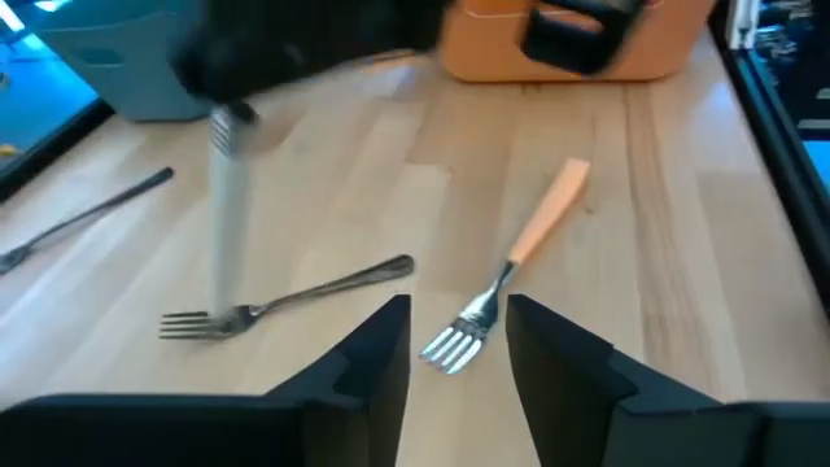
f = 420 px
**Question:** Would a block dropped immediately to the image-left of the all-metal dark fork at (191, 324) crowd the space between the all-metal dark fork at (191, 324) and the orange-handled fork at (454, 348)? Answer in JSON.
**Answer:** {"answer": "no"}

**Question:** If one sentence says the all-metal dark fork at (191, 324) is not left of centre and another says the all-metal dark fork at (191, 324) is not right of centre, which sentence is correct, the first or the second? Answer in JSON.
**Answer:** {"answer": "the second"}

